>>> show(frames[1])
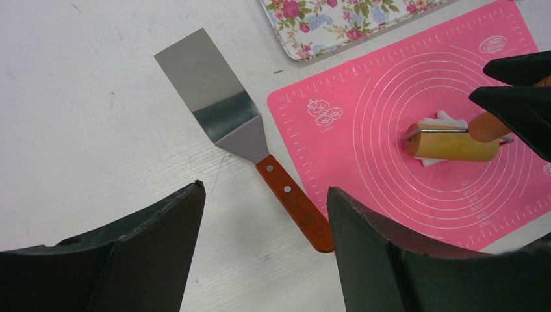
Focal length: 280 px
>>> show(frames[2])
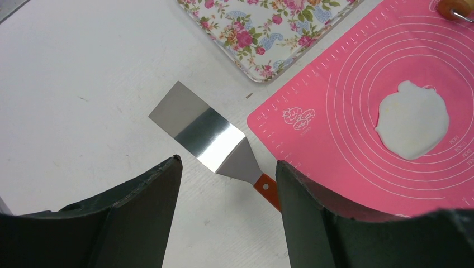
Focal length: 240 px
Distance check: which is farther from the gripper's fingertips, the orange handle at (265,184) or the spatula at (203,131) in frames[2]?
spatula
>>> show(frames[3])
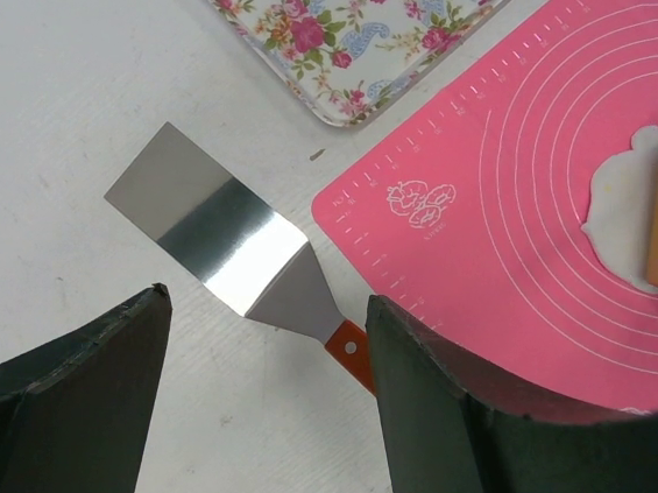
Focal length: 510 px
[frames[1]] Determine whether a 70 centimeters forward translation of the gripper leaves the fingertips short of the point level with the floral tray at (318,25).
no
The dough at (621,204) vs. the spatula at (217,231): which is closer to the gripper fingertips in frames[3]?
spatula
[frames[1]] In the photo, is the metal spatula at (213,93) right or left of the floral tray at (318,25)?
left
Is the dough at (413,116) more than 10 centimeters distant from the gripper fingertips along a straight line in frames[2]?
yes
